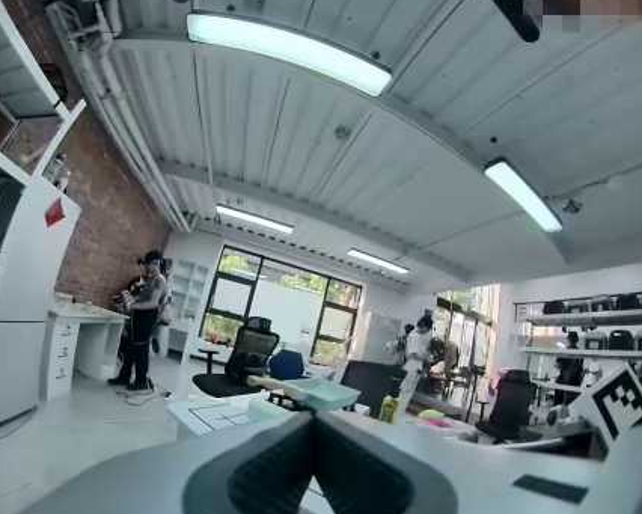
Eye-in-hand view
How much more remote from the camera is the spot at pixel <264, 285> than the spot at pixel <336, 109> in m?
That's about 2.66 metres.
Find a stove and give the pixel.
This image doesn't seem to have a stove in it.
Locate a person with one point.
<143, 318>
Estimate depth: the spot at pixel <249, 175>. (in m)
It's about 3.01 metres away.
